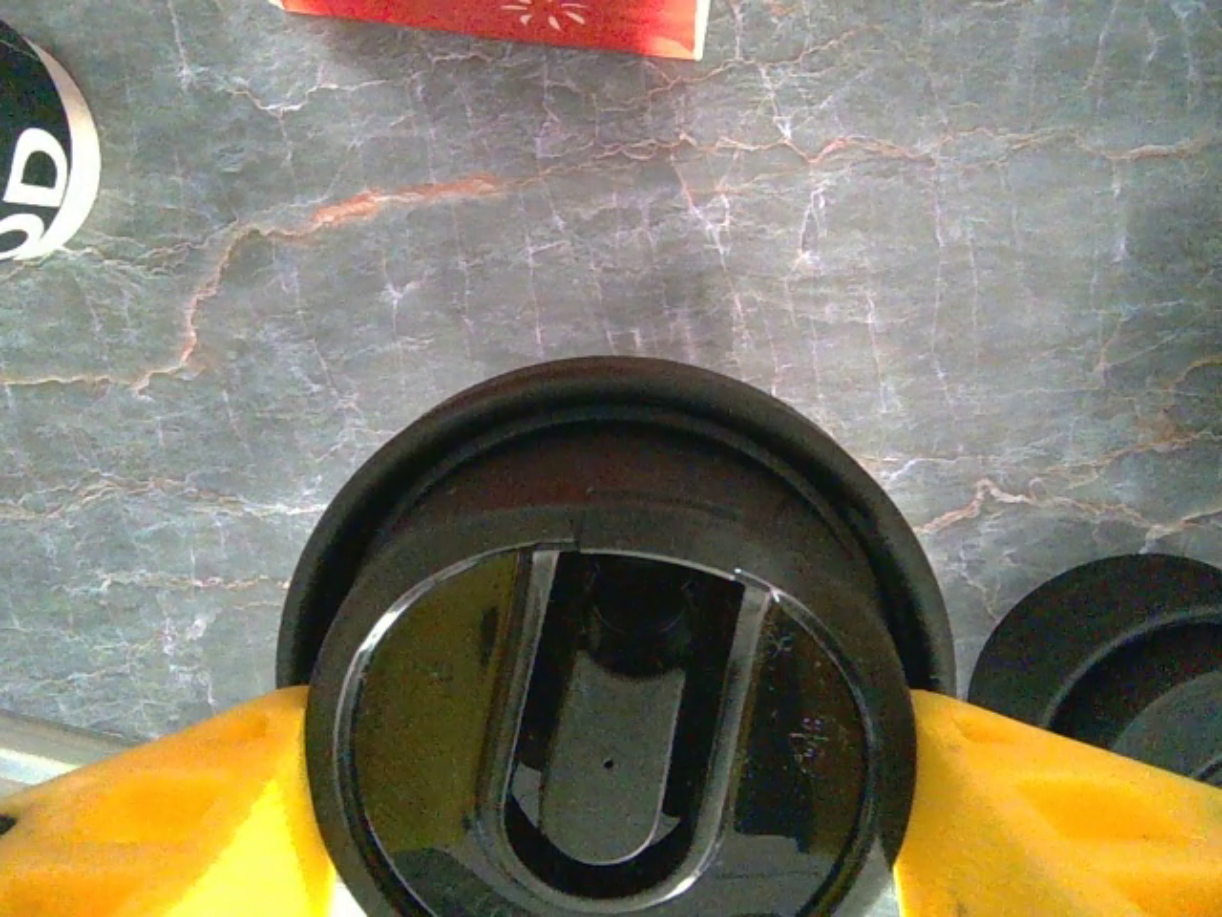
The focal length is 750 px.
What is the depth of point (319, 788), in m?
0.082
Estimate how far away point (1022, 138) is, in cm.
18.5
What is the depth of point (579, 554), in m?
0.082
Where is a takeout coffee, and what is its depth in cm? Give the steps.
Pixel: (48, 138)
Edge pixels: (50, 58), (50, 251)
Span in pixels = 251 − 58 = 193 px
Real span ≈ 4.8 cm
Depth = focal length × real span ÷ span in pixels = 750 × 4.8 ÷ 193 = 18.7 cm
